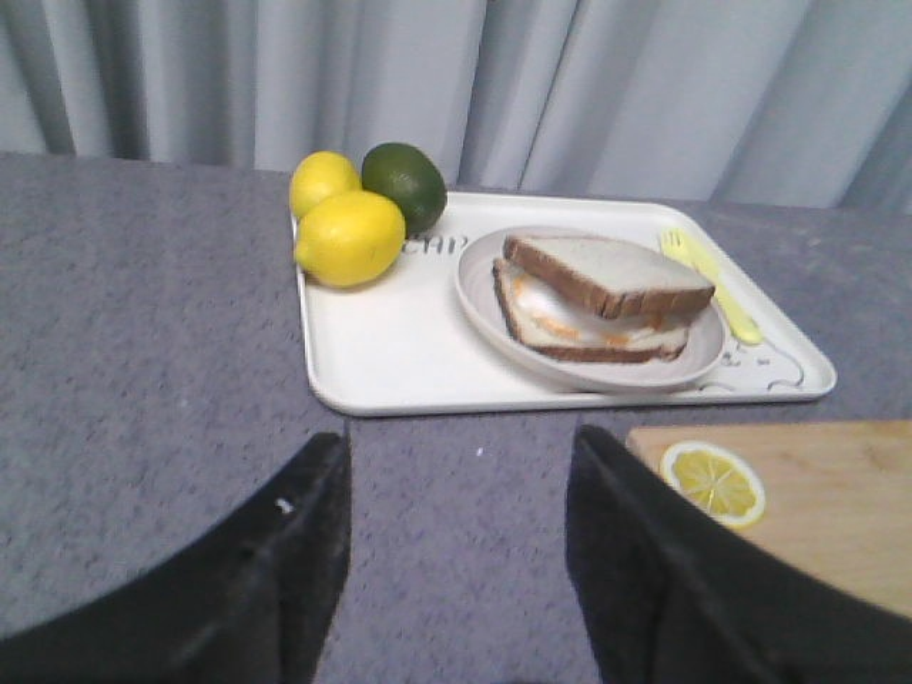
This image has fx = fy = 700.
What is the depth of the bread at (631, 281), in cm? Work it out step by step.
Physical size ≈ 14.0 cm
Edge pixels: (513, 262), (712, 295)
Size in the image = sqrt((712 - 513)^2 + (295 - 262)^2) = 202 px
Distance = focal length * physical size / size in the image = 700 * 14.0 / 202 = 48.5 cm
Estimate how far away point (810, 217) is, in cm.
73.7
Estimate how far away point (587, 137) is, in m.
0.704
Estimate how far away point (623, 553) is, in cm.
9.1
